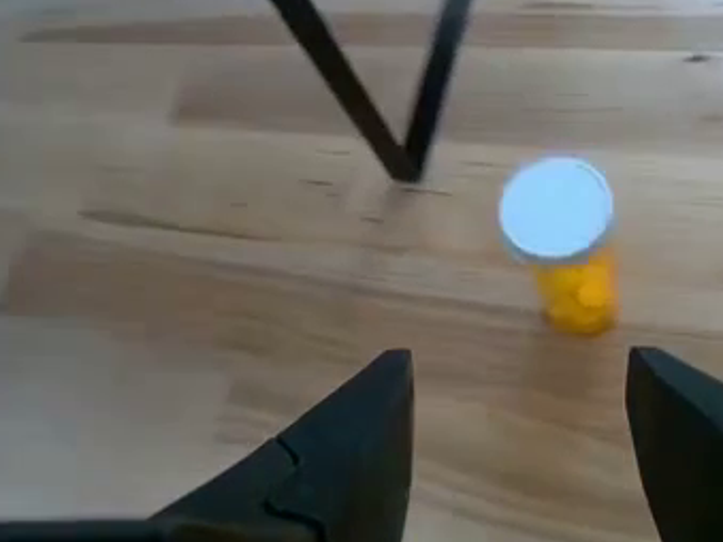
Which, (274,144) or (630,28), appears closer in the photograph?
(630,28)

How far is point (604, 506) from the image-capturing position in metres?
0.18

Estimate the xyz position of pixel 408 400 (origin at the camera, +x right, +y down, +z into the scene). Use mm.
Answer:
(7, 17, 93)

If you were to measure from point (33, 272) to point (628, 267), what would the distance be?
0.766ft

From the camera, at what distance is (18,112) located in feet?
1.14

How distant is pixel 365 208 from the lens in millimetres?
254

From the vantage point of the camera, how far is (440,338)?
0.731ft

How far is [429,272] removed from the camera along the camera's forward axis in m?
0.23

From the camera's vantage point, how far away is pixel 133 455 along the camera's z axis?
0.25 m

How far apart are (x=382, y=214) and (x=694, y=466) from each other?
0.18 meters

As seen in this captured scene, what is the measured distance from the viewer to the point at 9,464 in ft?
0.87

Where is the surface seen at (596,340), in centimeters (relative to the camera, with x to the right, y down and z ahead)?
(7.2, 2.1, 20.3)

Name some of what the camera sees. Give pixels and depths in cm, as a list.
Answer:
- shelf leg [410,163]: 24.0 cm
- orange bottle [564,252]: 14.9 cm

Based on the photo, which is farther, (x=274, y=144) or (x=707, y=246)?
(x=274, y=144)

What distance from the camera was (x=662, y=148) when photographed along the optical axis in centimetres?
22.1

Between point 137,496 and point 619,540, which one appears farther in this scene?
point 137,496

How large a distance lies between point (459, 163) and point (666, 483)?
176mm

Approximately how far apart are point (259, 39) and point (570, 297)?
0.20m
